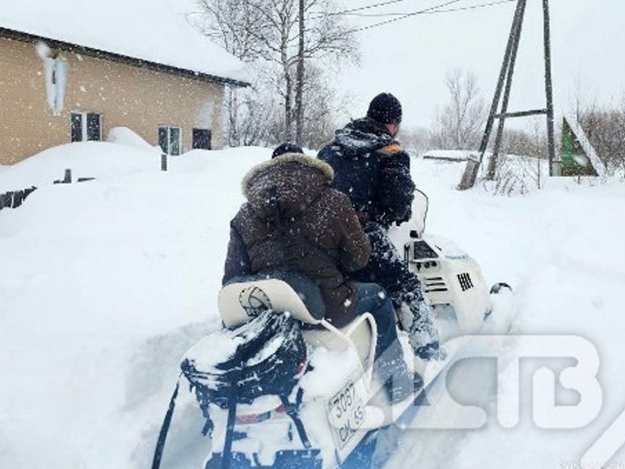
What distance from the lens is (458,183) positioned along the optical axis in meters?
13.0

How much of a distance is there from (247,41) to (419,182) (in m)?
23.8

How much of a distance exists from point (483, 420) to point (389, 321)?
728 mm

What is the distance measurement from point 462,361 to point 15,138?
12845mm

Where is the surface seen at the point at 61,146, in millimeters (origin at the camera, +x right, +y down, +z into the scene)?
(-5433, -1901, 14488)

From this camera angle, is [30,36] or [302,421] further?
[30,36]

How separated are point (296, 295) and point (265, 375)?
0.35 m

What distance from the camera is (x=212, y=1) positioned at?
35.4 m

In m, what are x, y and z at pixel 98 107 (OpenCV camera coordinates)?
(-5.24, -3.11, 16.38)

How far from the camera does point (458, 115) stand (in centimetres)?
6055

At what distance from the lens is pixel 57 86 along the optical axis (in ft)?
49.8

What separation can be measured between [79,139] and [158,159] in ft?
10.2

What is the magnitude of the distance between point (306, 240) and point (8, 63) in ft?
43.9

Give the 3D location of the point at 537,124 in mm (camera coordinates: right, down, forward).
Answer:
(4644, -2264, 13812)

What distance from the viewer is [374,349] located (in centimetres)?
310

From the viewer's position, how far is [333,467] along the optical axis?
252 cm

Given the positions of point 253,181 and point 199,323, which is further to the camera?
point 199,323

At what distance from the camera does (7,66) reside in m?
14.0

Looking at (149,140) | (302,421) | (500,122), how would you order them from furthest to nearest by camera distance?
(149,140), (500,122), (302,421)

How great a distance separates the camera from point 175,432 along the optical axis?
3665 mm

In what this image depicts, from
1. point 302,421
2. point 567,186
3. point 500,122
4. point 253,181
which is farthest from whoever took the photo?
point 500,122

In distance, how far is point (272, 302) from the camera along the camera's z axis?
8.45 feet

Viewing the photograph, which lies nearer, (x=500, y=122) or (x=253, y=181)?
(x=253, y=181)
